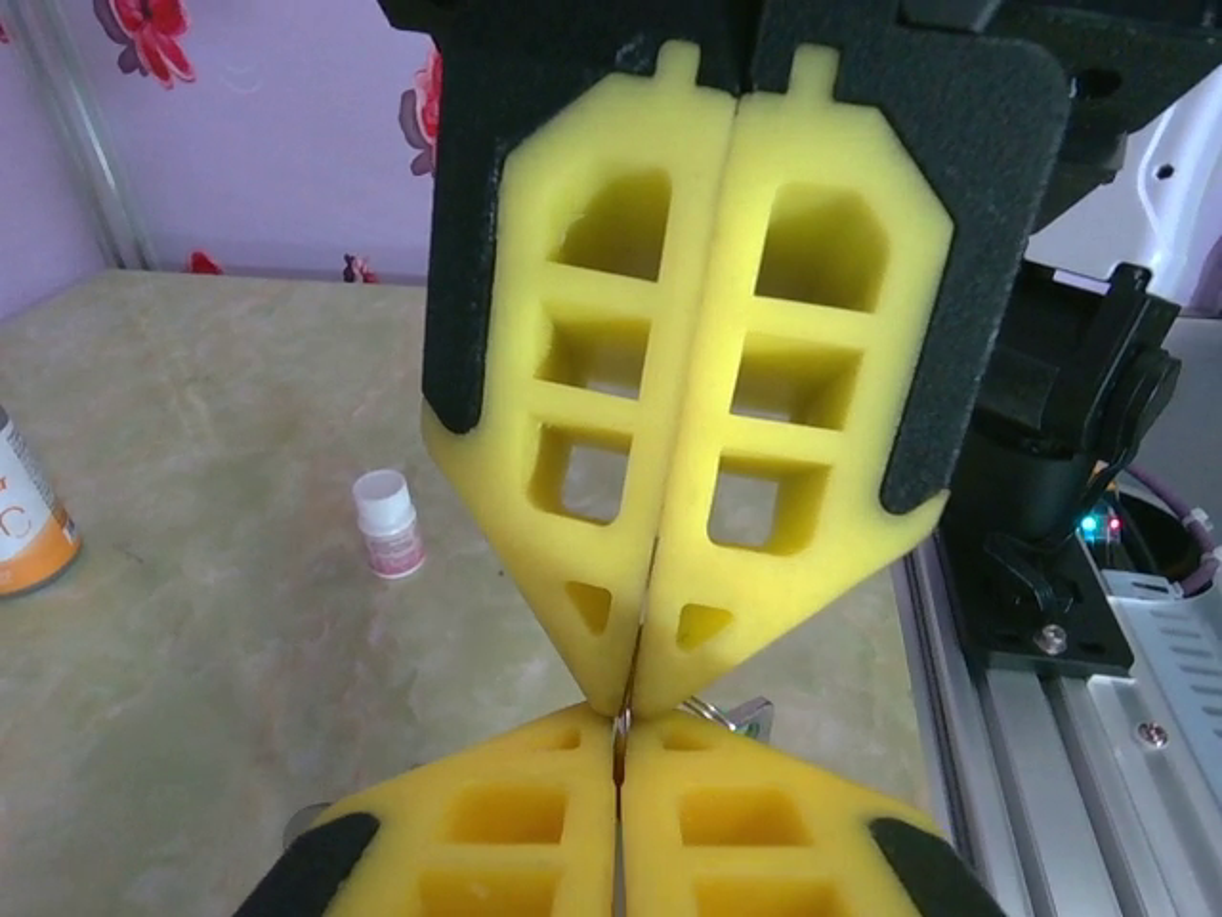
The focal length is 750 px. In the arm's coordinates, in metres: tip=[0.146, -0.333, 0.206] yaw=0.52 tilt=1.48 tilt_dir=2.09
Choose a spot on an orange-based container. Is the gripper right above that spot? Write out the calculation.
Orange-based container: pixel (21, 511)
Where the gripper would land: (619, 692)
Error right in the image ≈ -0.294 m
Error up in the image ≈ 0.215 m
Image right, in the arm's axes = (cos(yaw), sin(yaw)) = (cos(0.52), sin(0.52)) = (0.868, 0.497)
Image up, in the arm's axes = (-sin(yaw), cos(yaw)) = (-0.497, 0.868)
Move = error right · image right + error up · image up = -0.294 · (0.868, 0.497) + 0.215 · (-0.497, 0.868) = (-0.362, 0.041) m
Target = tip + move = (0.146, -0.333) + (-0.362, 0.041) = (-0.216, -0.292) m
Distance to move = √((-0.362)² + 0.041²) = 0.364 m
Lined up (within 0.02 m)? 0.364 ≥ 0.02, so no
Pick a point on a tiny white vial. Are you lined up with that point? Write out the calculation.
Tiny white vial: pixel (388, 522)
Where the gripper would land: (619, 692)
Error right in the image ≈ -0.118 m
Error up in the image ≈ 0.219 m
Image right, in the arm's axes = (cos(yaw), sin(yaw)) = (cos(0.52), sin(0.52)) = (0.868, 0.497)
Image up, in the arm's axes = (-sin(yaw), cos(yaw)) = (-0.497, 0.868)
Move = error right · image right + error up · image up = -0.118 · (0.868, 0.497) + 0.219 · (-0.497, 0.868) = (-0.211, 0.131) m
Target = tip + move = (0.146, -0.333) + (-0.211, 0.131) = (-0.065, -0.202) m
Distance to move = √((-0.211)² + 0.131²) = 0.248 m
Lined up (within 0.02 m)? 0.248 ≥ 0.02, so no
